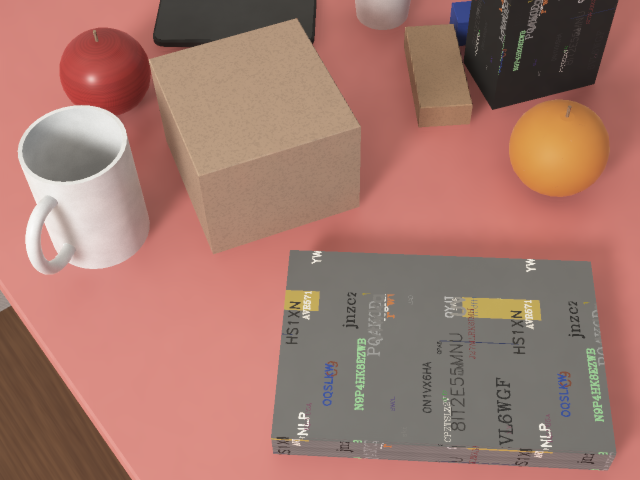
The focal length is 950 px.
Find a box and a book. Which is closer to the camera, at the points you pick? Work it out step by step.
Box: pixel (437, 76), depth ≈ 79.7 cm
Book: pixel (442, 361), depth ≈ 63.2 cm
Comparison: 63.2 < 79.7
Answer: book
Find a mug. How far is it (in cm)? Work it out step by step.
Position in the image: (87, 207)
Edge pixels: (72, 106), (92, 268)
Size in the image = √((92 − 72)² + (268 − 106)²) = 163 px
True size ≈ 12.1 cm
Distance from the camera = focal length × true size ÷ size in the image = 950 × 12.1 ÷ 163 = 70.5 cm
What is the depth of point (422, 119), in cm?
78.6
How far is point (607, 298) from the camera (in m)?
0.69
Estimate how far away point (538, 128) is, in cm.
70.4
